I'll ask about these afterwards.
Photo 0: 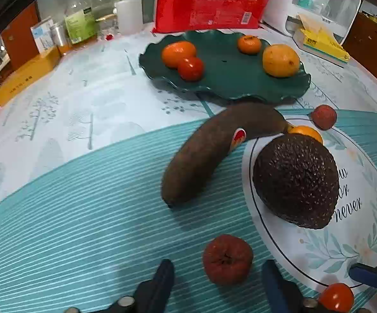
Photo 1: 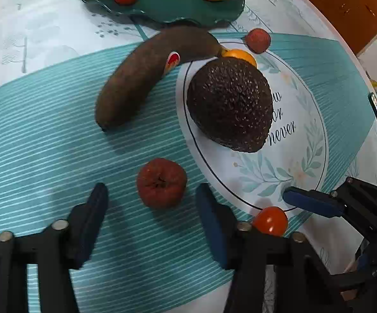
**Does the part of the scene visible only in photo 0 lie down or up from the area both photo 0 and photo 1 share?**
Up

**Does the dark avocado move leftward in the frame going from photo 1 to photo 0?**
No

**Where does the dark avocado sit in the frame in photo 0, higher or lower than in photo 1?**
Lower

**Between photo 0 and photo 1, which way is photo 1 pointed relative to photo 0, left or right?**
Right

